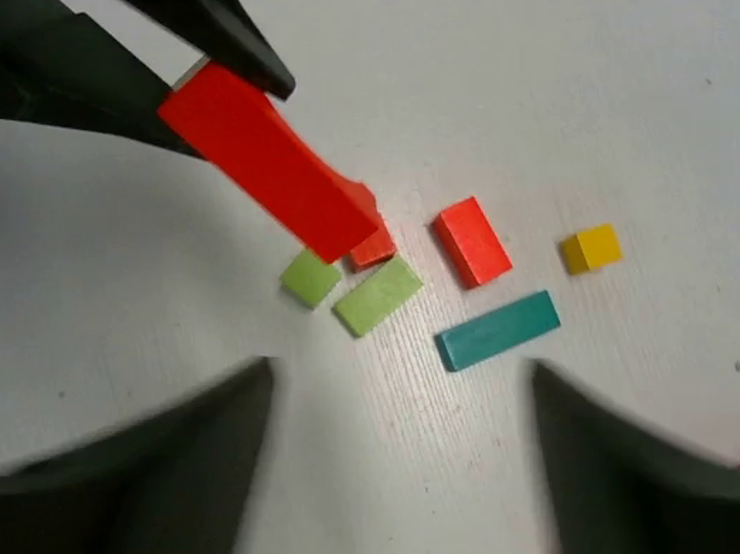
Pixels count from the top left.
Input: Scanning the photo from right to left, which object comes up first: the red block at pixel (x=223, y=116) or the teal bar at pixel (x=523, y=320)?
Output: The teal bar
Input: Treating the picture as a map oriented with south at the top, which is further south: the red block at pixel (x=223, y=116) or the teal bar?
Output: The red block
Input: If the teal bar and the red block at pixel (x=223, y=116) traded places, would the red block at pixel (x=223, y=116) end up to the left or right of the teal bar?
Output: Right
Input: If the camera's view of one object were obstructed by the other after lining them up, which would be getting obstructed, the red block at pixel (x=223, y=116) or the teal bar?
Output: The teal bar
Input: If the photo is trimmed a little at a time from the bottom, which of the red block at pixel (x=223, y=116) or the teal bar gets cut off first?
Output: The teal bar
